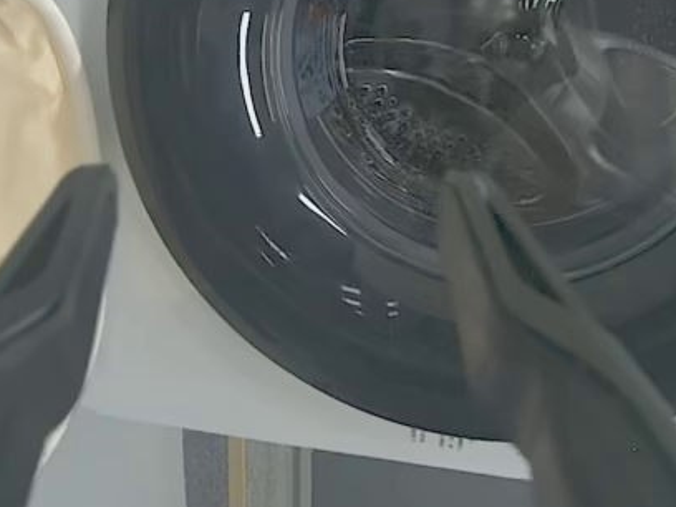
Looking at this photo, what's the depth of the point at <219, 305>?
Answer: 0.557 metres.
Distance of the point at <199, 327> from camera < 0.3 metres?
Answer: No.
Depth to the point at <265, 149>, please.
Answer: 0.545 metres.
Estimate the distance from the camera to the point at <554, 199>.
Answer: 0.541 metres.
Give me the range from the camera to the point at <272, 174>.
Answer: 0.553 metres.
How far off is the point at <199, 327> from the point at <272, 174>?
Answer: 0.135 metres.
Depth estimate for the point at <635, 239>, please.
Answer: 0.521 metres.
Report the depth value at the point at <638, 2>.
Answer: 0.494 metres.
